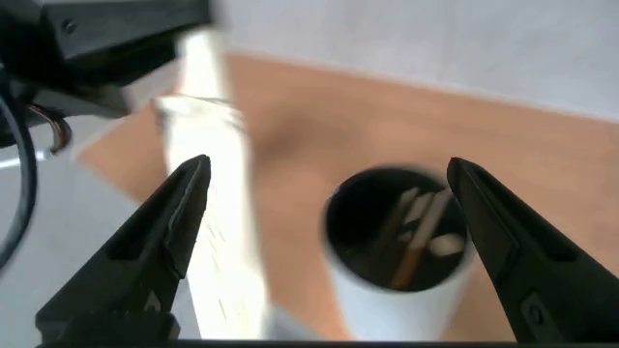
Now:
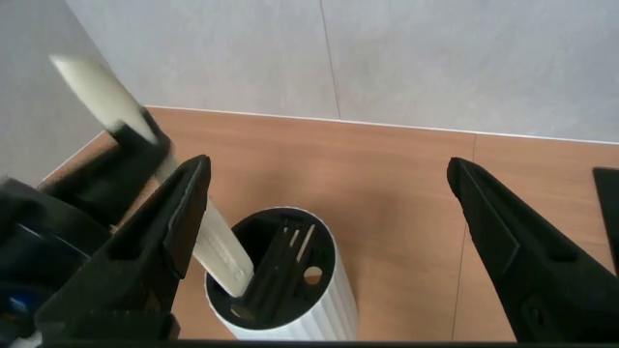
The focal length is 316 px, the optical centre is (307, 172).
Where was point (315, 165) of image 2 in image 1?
[409, 131]
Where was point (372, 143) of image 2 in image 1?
[479, 116]
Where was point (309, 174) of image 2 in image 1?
[402, 140]
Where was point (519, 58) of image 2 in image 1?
out of view
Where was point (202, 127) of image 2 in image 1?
[289, 76]
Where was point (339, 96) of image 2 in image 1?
[451, 57]
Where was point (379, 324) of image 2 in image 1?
[476, 311]
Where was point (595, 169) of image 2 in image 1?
out of view
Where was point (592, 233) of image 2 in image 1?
out of view
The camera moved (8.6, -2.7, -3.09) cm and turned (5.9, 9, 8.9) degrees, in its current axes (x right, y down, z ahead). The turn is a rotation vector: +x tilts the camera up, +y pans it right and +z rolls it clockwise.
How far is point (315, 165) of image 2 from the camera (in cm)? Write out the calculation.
Match in image 1: (409, 131)
Lens distortion: small
With the camera's turn undone = (409, 131) rotated by (-5.9, -9, -8.9) degrees = (351, 154)
Disparity in x = 351 − 315 = 36 px
Pixels from centre = 351 − 307 = 44 px
Depth = (focal length × move right − pixels from centre × move ahead) / disparity = (316 × 8.6 − 44 × (-3.09)) / 36 = (2717.6 − (-135.96)) / 36 = 2853.56 / 36 = 79.3 cm
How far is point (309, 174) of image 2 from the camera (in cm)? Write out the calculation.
Match in image 1: (402, 140)
Lens distortion: small
With the camera's turn undone = (402, 140) rotated by (-5.9, -9, -8.9) degrees = (346, 163)
Disparity in x = 346 − 309 = 37 px
Pixels from centre = 346 − 307 = 39 px
Depth = (focal length × move right − pixels from centre × move ahead) / disparity = (316 × 8.6 − 39 × (-3.09)) / 37 = (2717.6 − (-120.51)) / 37 = 2838.11 / 37 = 76.7 cm
